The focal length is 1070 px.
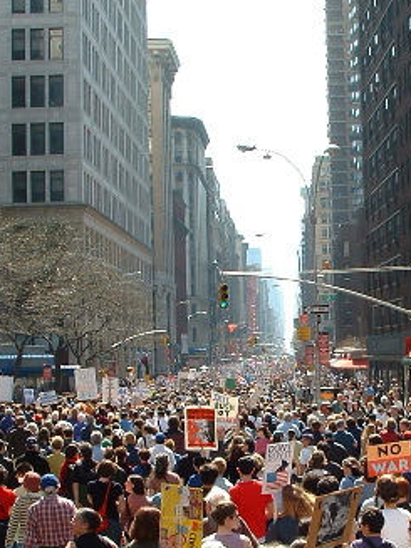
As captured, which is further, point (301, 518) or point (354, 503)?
point (301, 518)

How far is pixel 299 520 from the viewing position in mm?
9790

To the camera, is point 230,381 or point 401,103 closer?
point 230,381

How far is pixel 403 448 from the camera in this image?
1421 centimetres

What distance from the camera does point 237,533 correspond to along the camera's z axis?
29.6ft

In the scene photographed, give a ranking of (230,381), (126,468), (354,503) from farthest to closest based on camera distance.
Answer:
(230,381) > (126,468) > (354,503)

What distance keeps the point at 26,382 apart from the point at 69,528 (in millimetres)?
66005

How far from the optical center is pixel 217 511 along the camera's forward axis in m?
8.89

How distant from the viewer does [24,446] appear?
2141cm

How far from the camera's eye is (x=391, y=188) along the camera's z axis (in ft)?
262

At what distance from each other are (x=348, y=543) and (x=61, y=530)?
140 inches

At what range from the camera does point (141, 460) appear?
1570 cm

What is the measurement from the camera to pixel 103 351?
223 ft

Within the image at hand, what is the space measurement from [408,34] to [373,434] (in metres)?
56.8

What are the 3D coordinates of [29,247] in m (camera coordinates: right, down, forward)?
(-8.71, -1.29, 53.79)

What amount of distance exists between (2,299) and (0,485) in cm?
3790

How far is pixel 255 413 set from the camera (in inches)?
1232

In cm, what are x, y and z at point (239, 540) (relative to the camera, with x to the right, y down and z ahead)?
(28, 225, 885)

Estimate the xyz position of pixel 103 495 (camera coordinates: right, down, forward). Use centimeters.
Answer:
(-116, 249, 1194)

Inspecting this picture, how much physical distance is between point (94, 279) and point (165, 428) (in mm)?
40875

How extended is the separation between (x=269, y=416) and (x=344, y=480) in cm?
1227

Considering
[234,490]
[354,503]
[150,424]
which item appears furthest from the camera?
[150,424]

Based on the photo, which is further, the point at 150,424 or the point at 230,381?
the point at 230,381
